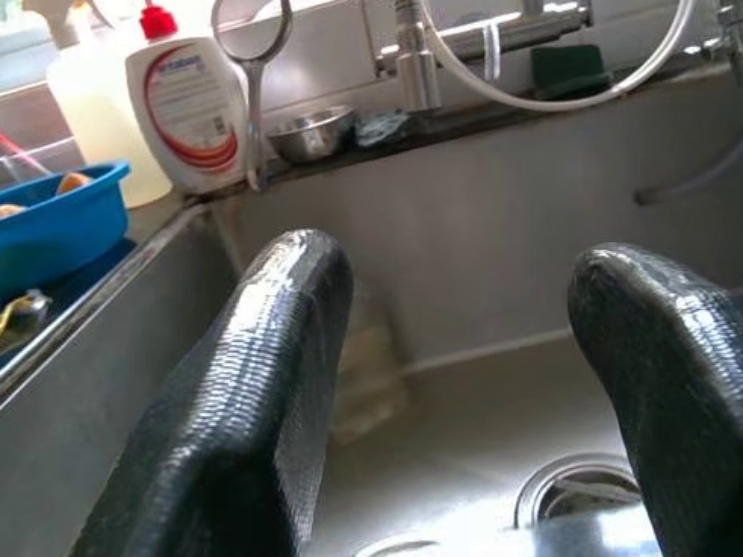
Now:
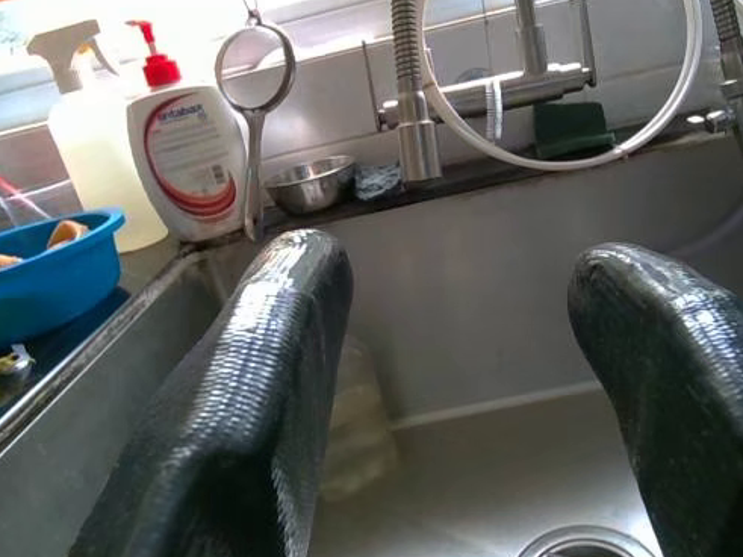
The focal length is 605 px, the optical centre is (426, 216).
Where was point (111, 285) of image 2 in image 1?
[119, 233]
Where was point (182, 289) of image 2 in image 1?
[189, 237]
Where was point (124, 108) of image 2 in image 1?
[123, 61]
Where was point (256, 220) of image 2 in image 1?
[259, 170]
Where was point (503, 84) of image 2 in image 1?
[500, 26]
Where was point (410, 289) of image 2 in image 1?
[414, 235]
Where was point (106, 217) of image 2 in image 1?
[111, 167]
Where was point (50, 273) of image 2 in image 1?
[60, 218]
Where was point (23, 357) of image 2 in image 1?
[39, 298]
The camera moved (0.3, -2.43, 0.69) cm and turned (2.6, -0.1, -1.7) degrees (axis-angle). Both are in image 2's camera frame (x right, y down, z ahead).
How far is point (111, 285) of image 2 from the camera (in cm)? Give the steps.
Match in image 1: (119, 233)
Lens distortion: small
Corrected for the turn = (119, 233) rotated by (-2.6, 0.1, 1.7) degrees = (119, 251)
Disparity in y = 251 - 285 = -34 px
Pixels from centre = 251 - 216 = 35 px
Depth = (focal length * move down - pixels from centre * move ahead) / disparity = (605 * (-2.43) - 35 * 0.69) / (-34) = (-1470.15 - 24.15) / (-34) = -1494.3 / (-34) = 43.9 cm
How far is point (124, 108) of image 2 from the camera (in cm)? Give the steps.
Match in image 1: (123, 61)
Lens distortion: small
Corrected for the turn = (123, 61) rotated by (-2.6, 0.1, 1.7) degrees = (132, 81)
Disparity in y = 81 - 108 = -27 px
Pixels from centre = 81 - 216 = -135 px
Depth = (focal length * move down - pixels from centre * move ahead) / disparity = (605 * (-2.43) - (-135) * 0.69) / (-27) = (-1470.15 - (-93.15)) / (-27) = -1377 / (-27) = 51.0 cm
